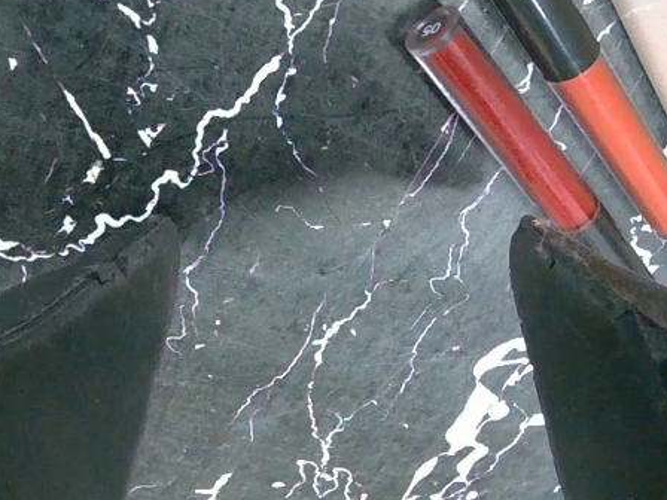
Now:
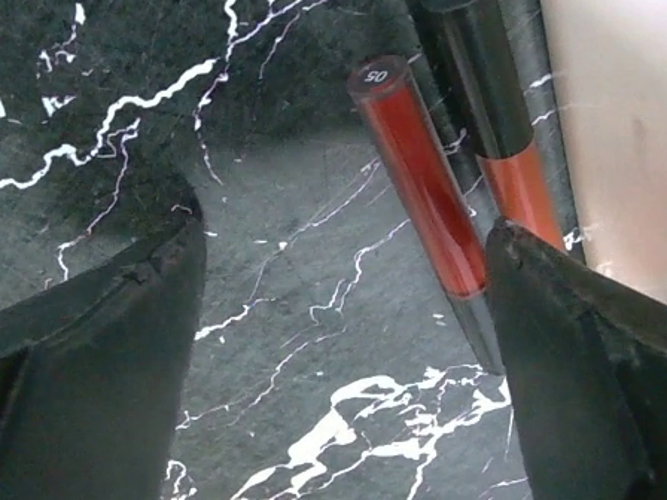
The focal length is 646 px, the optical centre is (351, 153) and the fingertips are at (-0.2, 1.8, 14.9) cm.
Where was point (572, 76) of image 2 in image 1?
out of view
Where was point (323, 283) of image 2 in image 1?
[435, 253]
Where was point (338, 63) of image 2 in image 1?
[393, 28]
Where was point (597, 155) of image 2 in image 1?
out of view
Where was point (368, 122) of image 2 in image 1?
[434, 77]
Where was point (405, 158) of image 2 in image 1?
[480, 104]
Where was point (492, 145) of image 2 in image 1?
[559, 66]
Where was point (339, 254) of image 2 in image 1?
[443, 219]
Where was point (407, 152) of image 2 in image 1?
[480, 98]
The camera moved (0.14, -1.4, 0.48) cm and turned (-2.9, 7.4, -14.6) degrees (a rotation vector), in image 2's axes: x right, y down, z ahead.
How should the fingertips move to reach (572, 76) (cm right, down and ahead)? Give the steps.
Same point in image 1: out of view, so can't triangulate
Estimated depth ≈ 13.0 cm
Right of the camera = (x − centre x) × depth / focal length = (572 − 351) × 13.0 / 646 = 4.4 cm
Down from the camera = (y − centre y) × depth / focal length = (76 − 153) × 13.0 / 646 = -1.5 cm
Offset = (right, down, depth) − fingertips = (4.4, -1.5, 13.0) − (-0.2, 1.8, 14.9) = (4.6, -3.3, -1.9) cm
Would closing now pinch that exact spot? no
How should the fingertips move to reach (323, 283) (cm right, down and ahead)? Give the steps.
Same point in image 1: (435, 253)
Lens distortion: small
With the camera's turn undone = (435, 253) rotated by (2.9, -7.4, 14.6) degrees = (328, 227)
Parallax in y = 227 − 283 = -56 px
Pixels from centre = 227 − 153 = 74 px
Depth = (focal length × move down − pixels from centre × move ahead) / parallax = (646 × (-1.4) − 74 × 0.48) / (-56) = (-904.4 − 35.52) / (-56) = -939.92 / (-56) = 16.8 cm
Right of the camera = (x − centre x) × depth / focal length = (323 − 351) × 16.8 / 646 = -0.7 cm
Down from the camera = (y − centre y) × depth / focal length = (283 − 153) × 16.8 / 646 = 3.4 cm
Offset = (right, down, depth) − fingertips = (-0.7, 3.4, 16.8) − (-0.2, 1.8, 14.9) = (-0.5, 1.6, 1.9) cm
Would closing now pinch that exact spot? no
